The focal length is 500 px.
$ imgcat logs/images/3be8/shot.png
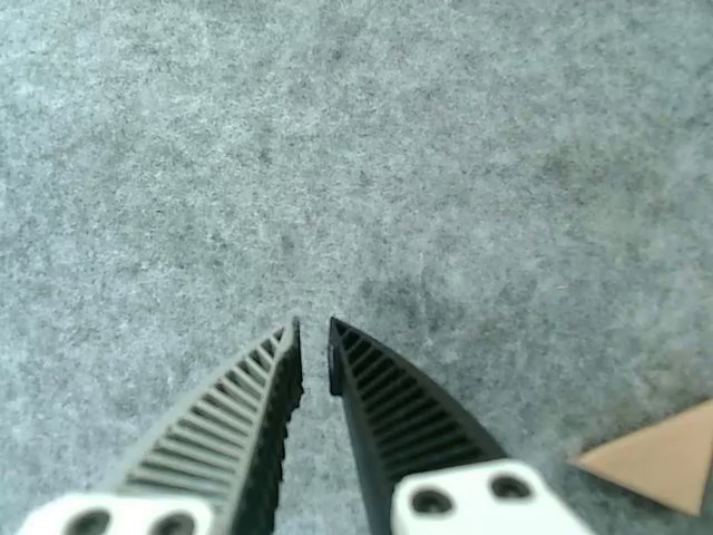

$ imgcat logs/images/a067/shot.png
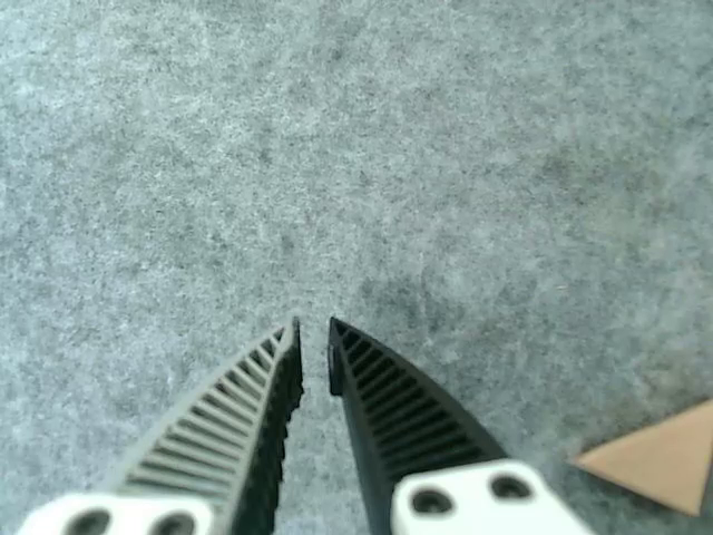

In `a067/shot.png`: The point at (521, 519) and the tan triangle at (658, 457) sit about 9.4 cm from each other.
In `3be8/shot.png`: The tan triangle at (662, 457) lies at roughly 13.9 cm from the camera.
